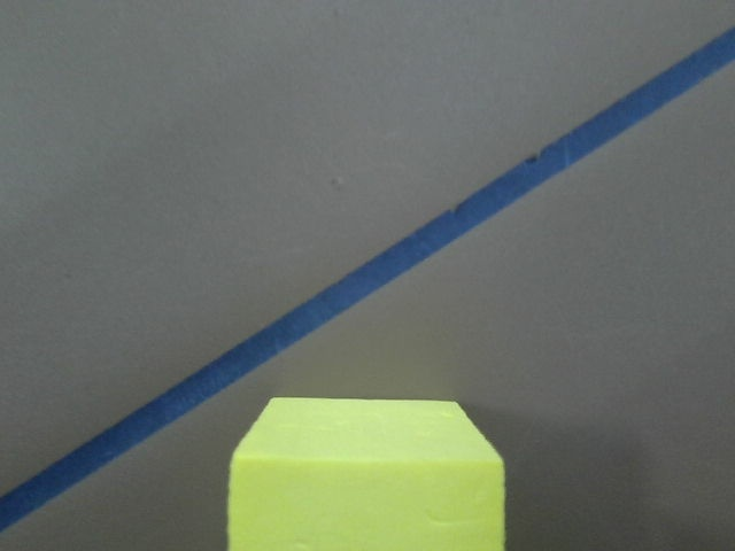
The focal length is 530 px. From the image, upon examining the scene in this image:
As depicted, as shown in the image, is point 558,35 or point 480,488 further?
point 558,35

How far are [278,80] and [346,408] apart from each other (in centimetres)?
11.0

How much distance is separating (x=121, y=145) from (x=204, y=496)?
0.121m

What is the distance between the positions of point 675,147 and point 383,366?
12.5 cm

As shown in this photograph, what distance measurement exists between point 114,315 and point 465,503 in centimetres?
12.8

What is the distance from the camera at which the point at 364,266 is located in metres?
0.180

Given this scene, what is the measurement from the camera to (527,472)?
0.180 m

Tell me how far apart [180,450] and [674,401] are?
0.167 m

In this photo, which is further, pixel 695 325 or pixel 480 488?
pixel 695 325

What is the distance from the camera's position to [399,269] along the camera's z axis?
0.180 m

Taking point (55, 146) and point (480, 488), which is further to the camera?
point (55, 146)

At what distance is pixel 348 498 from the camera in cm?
12.0

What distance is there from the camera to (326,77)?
0.180 metres

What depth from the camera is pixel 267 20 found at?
0.180m

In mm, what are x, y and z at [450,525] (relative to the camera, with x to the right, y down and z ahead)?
(19, 55, 120)

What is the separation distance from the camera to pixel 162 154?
17.9 cm

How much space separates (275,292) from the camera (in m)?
0.179

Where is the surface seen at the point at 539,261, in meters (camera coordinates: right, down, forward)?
(0.058, -0.006, 0.181)

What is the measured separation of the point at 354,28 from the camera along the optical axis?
0.180 metres

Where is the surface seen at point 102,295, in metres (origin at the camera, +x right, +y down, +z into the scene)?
(-0.089, 0.006, 0.179)

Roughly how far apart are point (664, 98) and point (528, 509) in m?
0.147
